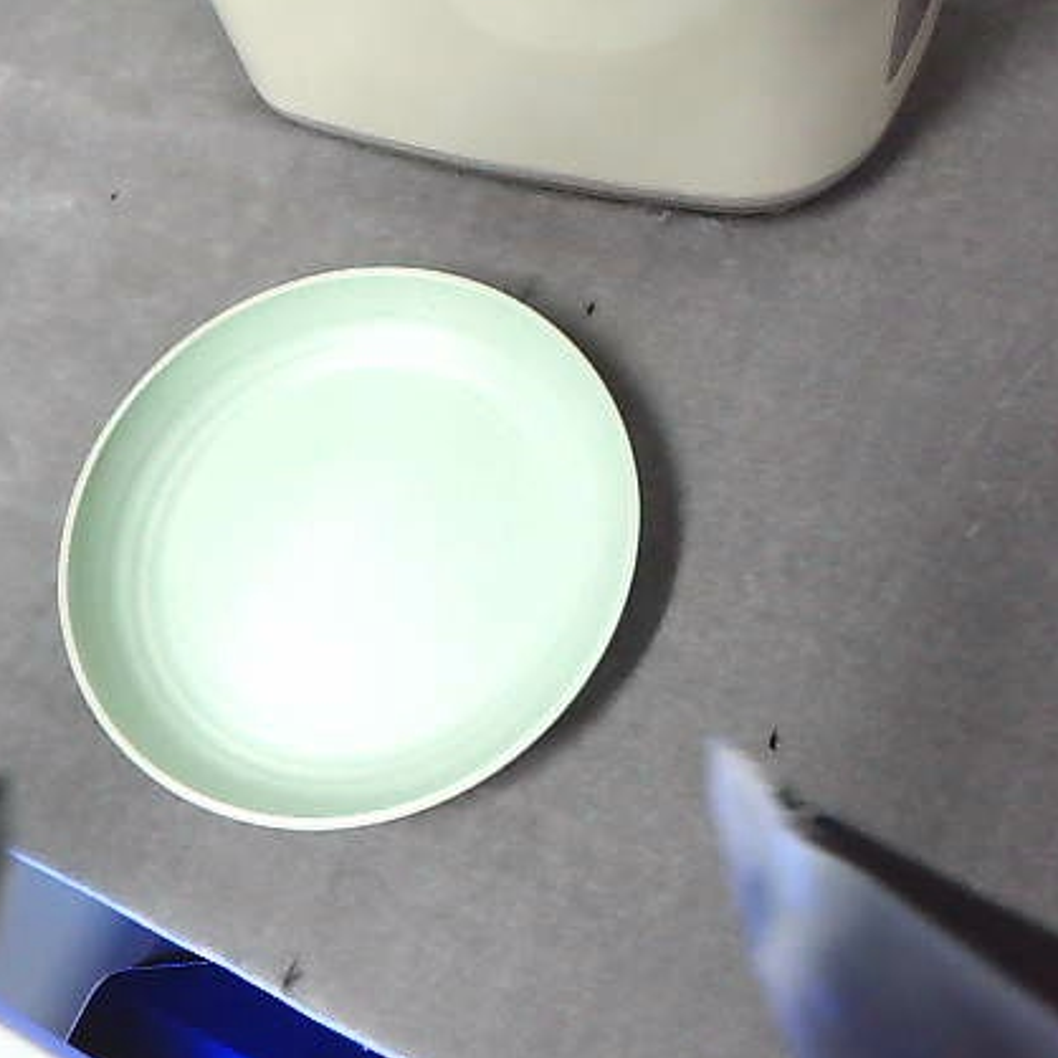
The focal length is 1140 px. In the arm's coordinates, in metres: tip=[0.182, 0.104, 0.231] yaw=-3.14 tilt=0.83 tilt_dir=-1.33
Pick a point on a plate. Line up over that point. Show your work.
Plate: pixel (350, 532)
Spot straight below the gripper: (553, 979)
Gap right in the picture ≈ -0.061 m
Gap up in the picture ≈ 0.145 m
Picture right, in the arm's axes = (cos(yaw), sin(yaw)) = (cos(-3.14), sin(-3.14)) = (-1.000, -0.002)
Picture up, in the arm's axes = (-sin(yaw), cos(yaw)) = (0.002, -1.000)
Move = gap right * picture right + gap up * picture up = -0.061 * (-1.000, -0.002) + 0.145 * (0.002, -1.000) = (0.061, -0.145) m
Goal = tip + move = (0.182, 0.104) + (0.061, -0.145) = (0.243, -0.041) m
Length of the move = sqrt(0.061^2 + (-0.145)^2) = 0.157 m
Lined up to begin with (within 0.02 m)? 0.157 >= 0.02, so no
